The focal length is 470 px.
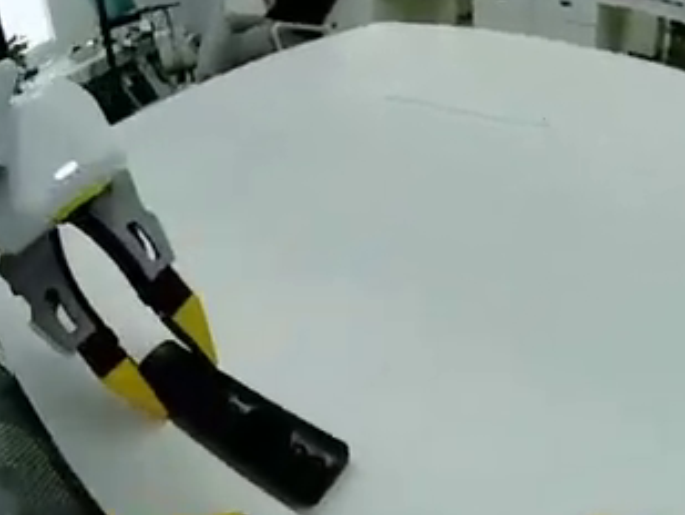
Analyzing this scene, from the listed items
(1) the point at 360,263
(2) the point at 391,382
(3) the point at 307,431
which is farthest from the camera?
(1) the point at 360,263

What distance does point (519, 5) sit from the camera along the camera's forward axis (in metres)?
2.14

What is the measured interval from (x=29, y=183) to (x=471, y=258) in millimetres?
294

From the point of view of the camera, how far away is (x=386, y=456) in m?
0.23

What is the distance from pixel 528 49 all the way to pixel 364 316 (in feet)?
2.68

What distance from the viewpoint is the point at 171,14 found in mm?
1891

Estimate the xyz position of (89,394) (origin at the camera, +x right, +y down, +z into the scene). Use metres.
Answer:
(-0.181, 0.091, 0.285)

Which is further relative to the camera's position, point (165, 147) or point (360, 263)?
point (165, 147)

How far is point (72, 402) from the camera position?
0.922ft

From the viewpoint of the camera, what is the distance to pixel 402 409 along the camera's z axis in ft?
0.82

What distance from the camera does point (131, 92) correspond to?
1.97 m

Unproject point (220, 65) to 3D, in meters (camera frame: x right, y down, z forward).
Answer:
(-0.547, -0.833, 1.870)

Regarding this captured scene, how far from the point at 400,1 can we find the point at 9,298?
3070mm

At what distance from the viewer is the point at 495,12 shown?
223.1cm

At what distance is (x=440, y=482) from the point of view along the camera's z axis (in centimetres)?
21.0

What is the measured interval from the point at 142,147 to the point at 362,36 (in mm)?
657

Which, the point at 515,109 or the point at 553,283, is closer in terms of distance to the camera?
the point at 553,283

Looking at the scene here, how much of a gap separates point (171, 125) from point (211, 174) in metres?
0.24

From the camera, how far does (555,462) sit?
0.21 metres

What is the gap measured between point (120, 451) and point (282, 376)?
0.12 meters

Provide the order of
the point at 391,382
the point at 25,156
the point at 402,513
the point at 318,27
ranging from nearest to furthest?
the point at 25,156 < the point at 402,513 < the point at 391,382 < the point at 318,27

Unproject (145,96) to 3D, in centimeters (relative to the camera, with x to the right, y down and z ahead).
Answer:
(-95.9, -77.1, 200.7)
